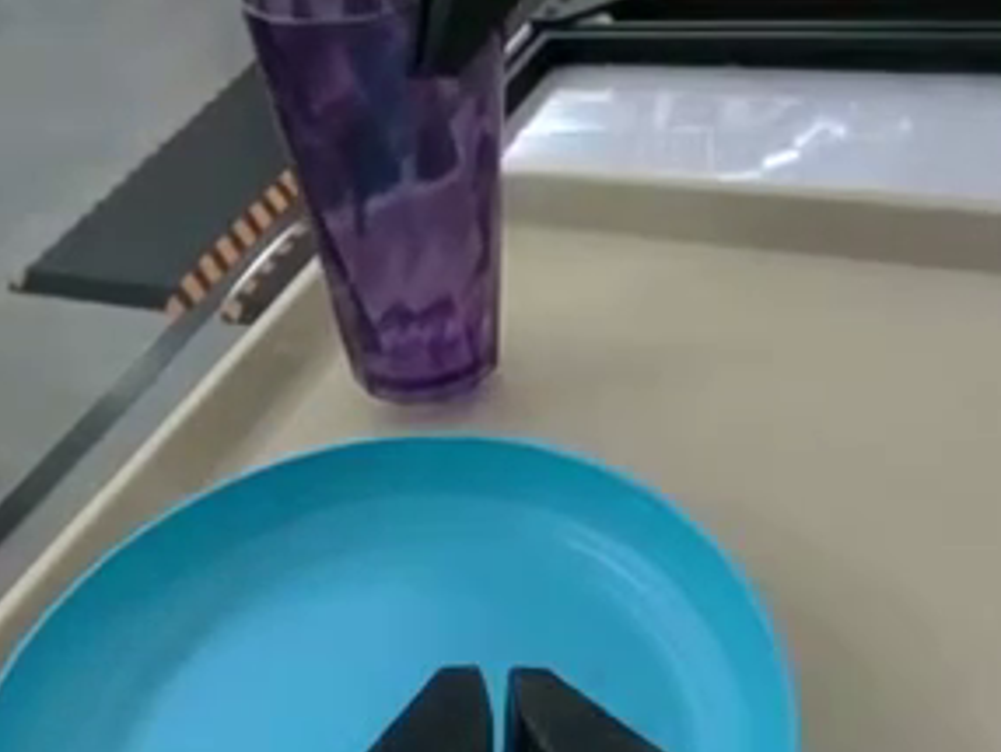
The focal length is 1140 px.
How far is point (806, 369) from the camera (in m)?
0.445
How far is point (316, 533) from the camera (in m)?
0.436
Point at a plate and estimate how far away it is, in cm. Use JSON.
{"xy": [400, 557], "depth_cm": 42.2}
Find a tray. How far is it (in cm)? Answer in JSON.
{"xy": [883, 372], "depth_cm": 43.3}
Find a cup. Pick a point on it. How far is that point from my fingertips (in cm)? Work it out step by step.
Where the fingertips would meet: pixel (496, 715), depth ~ 11.0 cm
Cup: pixel (393, 134), depth ~ 38.3 cm
Forward = object depth - fingertip depth = 38.3 - 11.0 = 27.3 cm
Right of the fingertips ~ -0.9 cm
Down from the fingertips ~ -14.8 cm
Total distance = sqrt(forward**2 + right**2 + down**2) = sqrt(27.3**2 + (-0.9)**2 + (-14.8)**2) = 31.1 cm
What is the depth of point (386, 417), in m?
0.488
